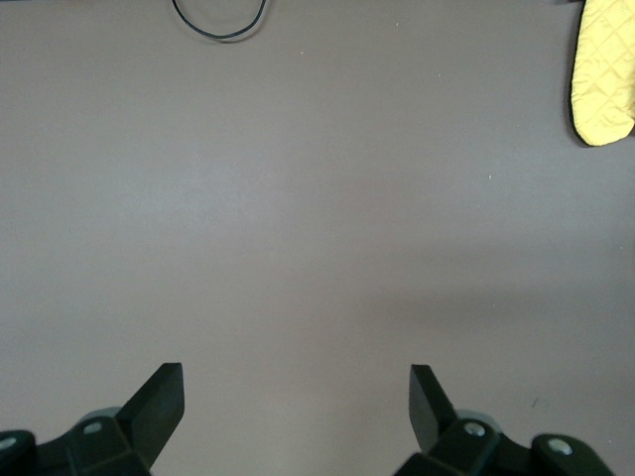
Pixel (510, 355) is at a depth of 24.7 in.
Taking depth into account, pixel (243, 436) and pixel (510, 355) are 18.2 in apart.
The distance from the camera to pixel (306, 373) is 24.9 in.
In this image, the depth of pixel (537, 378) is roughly 24.7 in.
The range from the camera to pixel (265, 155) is 24.1 in.
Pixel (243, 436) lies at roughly 25.3 in from the camera.
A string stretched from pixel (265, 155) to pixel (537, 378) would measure 22.6 in.
